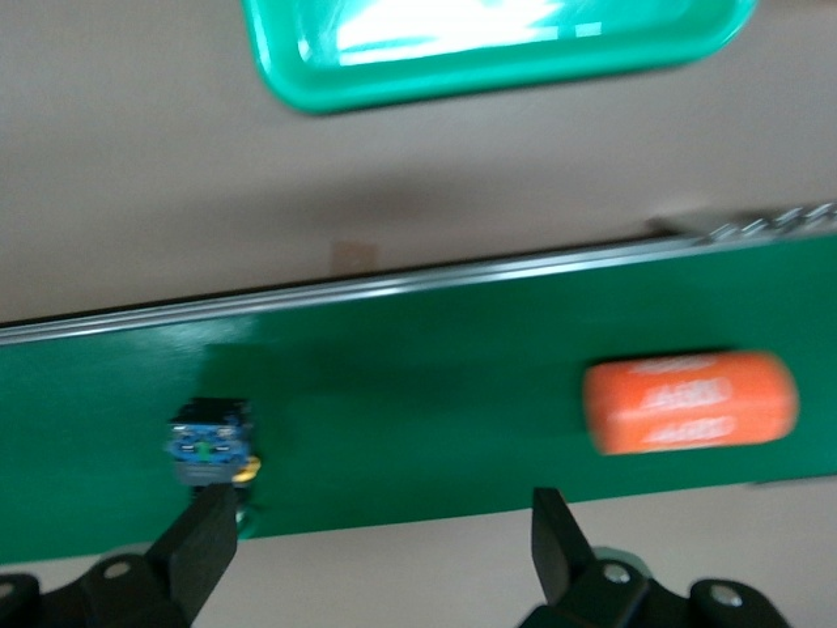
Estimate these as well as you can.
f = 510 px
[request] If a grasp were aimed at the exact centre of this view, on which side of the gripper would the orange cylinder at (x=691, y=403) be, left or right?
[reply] Right.
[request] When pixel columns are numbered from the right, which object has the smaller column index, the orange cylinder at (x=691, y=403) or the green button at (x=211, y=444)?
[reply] The orange cylinder.
